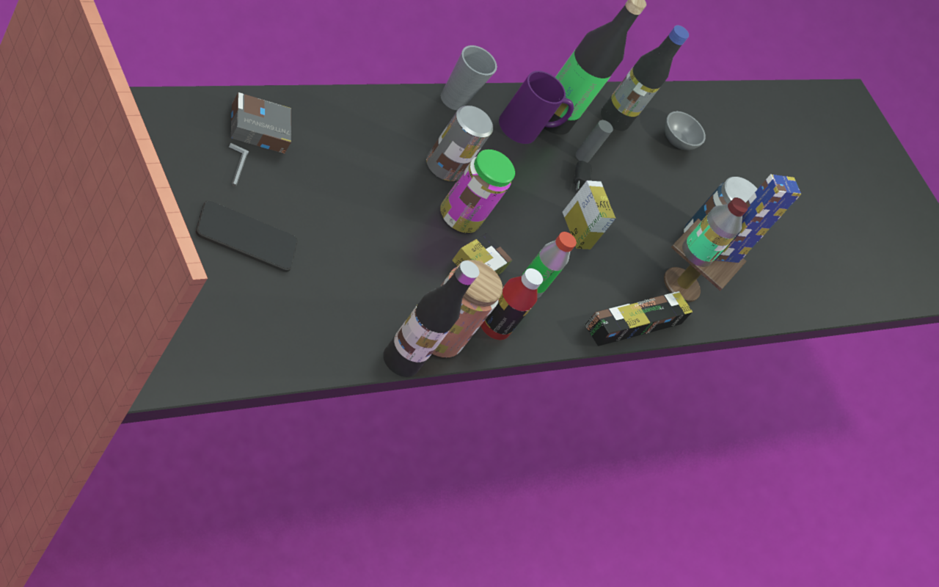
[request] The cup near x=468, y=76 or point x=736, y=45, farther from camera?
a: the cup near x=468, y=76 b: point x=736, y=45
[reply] b
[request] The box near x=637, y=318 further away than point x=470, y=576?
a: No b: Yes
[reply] a
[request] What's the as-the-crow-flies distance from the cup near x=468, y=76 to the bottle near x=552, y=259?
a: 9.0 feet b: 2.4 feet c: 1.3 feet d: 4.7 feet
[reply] c
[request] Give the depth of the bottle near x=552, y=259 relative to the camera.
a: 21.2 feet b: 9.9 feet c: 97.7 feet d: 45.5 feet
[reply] b
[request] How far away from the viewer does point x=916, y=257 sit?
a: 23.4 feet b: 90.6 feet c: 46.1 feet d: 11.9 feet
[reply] d
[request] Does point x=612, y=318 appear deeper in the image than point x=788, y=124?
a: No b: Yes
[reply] a
